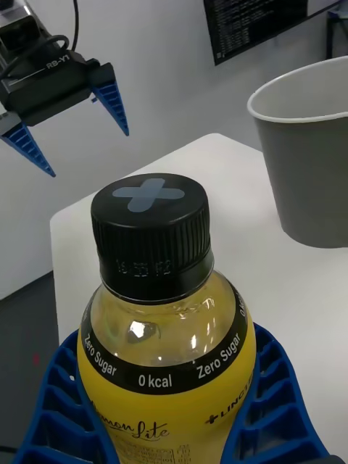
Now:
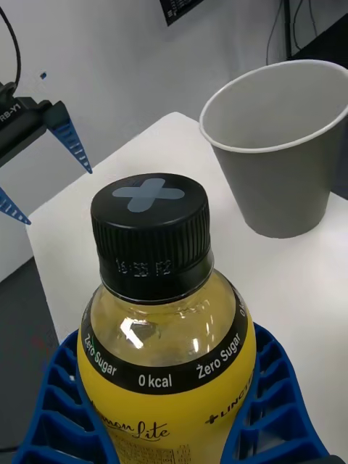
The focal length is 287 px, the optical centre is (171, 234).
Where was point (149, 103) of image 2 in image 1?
[188, 137]
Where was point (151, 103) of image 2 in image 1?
[189, 137]
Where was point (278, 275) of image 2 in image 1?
[319, 284]
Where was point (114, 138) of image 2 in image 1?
hidden
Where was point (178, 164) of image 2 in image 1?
[213, 175]
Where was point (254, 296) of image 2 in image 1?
[288, 304]
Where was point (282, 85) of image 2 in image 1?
[336, 82]
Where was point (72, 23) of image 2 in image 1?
[128, 58]
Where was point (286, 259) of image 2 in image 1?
[329, 268]
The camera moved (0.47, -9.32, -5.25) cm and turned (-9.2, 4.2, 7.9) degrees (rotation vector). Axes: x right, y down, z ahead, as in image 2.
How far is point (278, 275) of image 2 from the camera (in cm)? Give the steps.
Match in image 1: (319, 284)
Lens distortion: small
With the camera's turn undone = (319, 284) rotated by (9.2, -4.2, -7.9) degrees = (294, 218)
Parallax in y = 218 - 275 = -57 px
Pixels from centre = 218 - 234 = -16 px
Depth = (focal length · move down - pixels from centre · move ahead) / parallax = (287 · (-9.32) - (-16) · (-5.25)) / (-57) = (-2674.84 - 84) / (-57) = -2758.84 / (-57) = 48.4 cm
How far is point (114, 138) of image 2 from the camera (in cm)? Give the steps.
Match in image 1: hidden, so can't triangulate
Depth ≈ 174.2 cm
